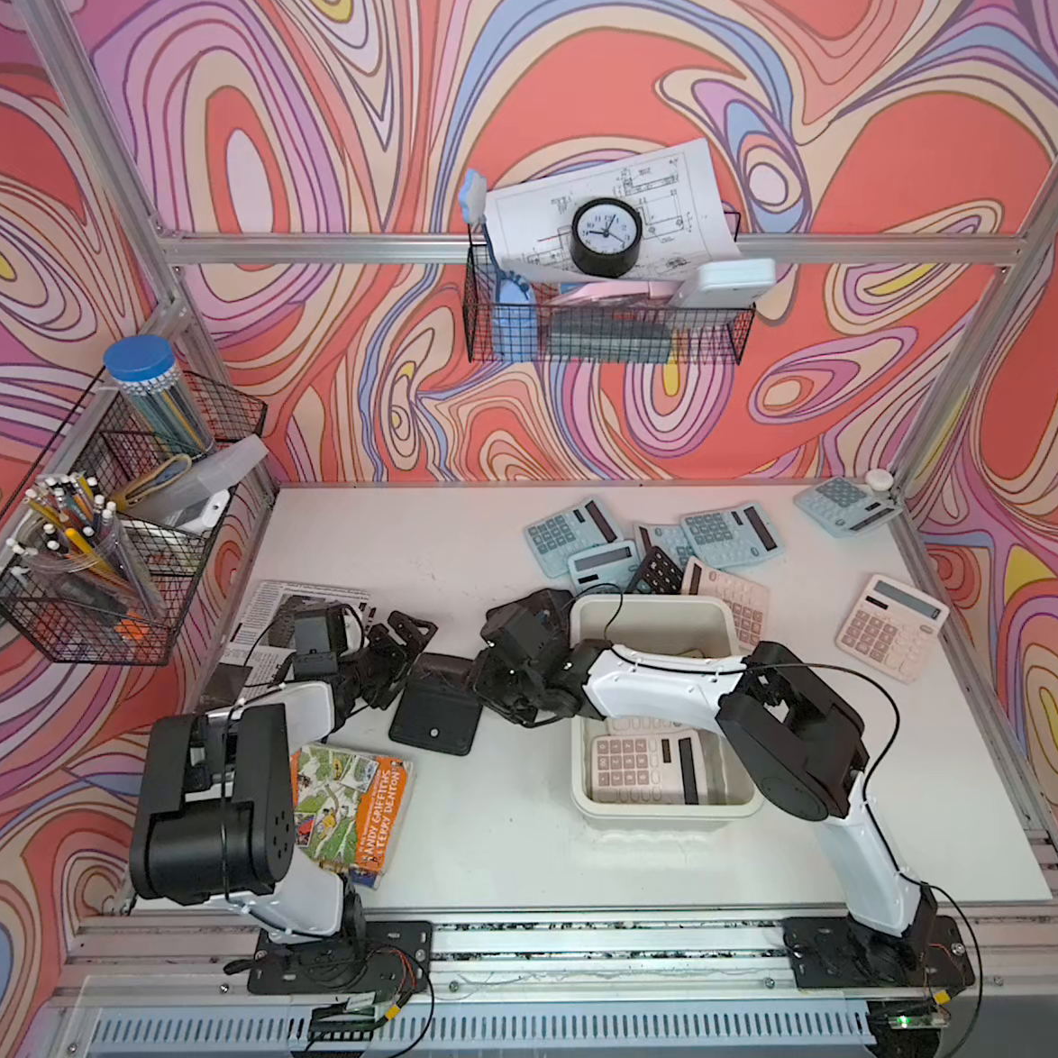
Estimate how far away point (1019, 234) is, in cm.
90.6
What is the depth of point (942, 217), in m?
0.905
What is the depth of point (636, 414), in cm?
116.0
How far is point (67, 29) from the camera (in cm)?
71.8
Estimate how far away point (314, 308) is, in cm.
99.1
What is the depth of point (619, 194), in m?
0.847
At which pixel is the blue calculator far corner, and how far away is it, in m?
(839, 505), 1.170 m
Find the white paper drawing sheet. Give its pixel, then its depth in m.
(676, 196), 0.842 m
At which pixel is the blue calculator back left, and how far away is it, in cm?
(556, 538), 113.1 cm
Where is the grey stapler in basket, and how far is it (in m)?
(198, 499), 0.737 m
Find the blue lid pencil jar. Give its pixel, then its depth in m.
(145, 364), 0.701 m
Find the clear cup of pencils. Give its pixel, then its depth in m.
(70, 531), 0.570 m
